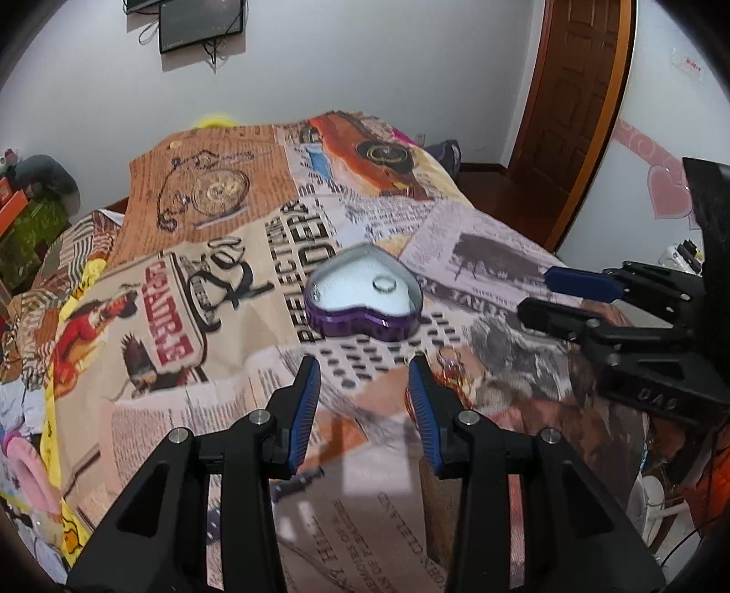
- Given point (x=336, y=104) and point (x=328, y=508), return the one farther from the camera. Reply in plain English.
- Point (x=336, y=104) sits farther back.
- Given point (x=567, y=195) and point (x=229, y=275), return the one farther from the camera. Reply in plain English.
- Point (x=567, y=195) sits farther back.
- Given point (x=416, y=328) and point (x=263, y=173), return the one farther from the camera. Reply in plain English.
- Point (x=263, y=173) sits farther back.
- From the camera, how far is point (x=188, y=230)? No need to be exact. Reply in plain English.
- It's about 432 millimeters away.
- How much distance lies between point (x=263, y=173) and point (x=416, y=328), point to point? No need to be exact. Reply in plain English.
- It's about 472 millimeters.
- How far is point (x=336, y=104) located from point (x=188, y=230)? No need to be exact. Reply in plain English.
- About 1217 millimeters.
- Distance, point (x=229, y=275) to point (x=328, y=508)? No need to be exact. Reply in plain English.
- Best guess: 266 millimeters.
